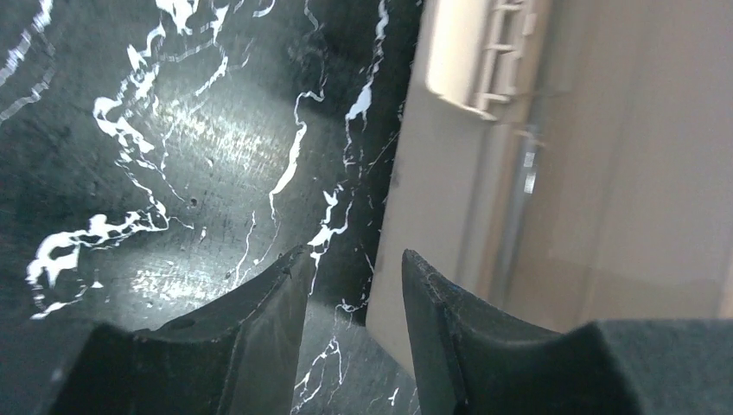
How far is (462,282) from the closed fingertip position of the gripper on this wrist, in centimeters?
7.5

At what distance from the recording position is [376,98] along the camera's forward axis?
266 millimetres

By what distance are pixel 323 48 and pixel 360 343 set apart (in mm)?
216

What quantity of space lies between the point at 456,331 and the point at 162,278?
0.613 feet

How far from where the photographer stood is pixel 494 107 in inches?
7.27

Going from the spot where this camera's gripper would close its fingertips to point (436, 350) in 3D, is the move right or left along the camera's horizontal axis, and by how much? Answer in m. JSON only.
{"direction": "right", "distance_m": 0.019}

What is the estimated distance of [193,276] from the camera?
0.214 m

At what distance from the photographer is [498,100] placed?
18.2 centimetres

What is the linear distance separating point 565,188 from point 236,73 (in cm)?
18.2

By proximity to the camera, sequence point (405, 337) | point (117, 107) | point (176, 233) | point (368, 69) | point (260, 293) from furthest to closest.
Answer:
1. point (368, 69)
2. point (405, 337)
3. point (176, 233)
4. point (117, 107)
5. point (260, 293)

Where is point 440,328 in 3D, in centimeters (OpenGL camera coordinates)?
(1.7, -2.5, -7.9)

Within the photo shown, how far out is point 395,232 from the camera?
0.256 meters

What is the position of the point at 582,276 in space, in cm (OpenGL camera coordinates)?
(9.7, -2.8, -16.2)

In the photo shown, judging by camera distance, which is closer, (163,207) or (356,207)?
(163,207)

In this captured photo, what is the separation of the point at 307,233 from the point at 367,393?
0.150 meters

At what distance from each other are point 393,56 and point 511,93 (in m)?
0.115

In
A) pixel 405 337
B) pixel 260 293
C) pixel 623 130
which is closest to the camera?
pixel 260 293

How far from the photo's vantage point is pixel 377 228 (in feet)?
0.931

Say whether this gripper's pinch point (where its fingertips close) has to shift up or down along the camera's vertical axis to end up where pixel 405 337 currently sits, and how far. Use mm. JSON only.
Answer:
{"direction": "down", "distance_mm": 63}

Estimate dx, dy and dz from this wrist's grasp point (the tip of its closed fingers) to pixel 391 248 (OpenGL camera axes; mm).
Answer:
(24, -8, -109)

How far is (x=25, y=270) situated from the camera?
17.2cm

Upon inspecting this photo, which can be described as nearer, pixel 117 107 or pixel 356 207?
pixel 117 107

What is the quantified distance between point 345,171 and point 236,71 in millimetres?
94

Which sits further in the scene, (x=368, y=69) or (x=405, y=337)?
(x=368, y=69)

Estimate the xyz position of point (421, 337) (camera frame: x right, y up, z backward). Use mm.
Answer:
(17, -34, -101)

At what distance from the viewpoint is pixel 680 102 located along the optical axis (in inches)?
5.65

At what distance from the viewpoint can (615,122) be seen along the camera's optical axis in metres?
0.157
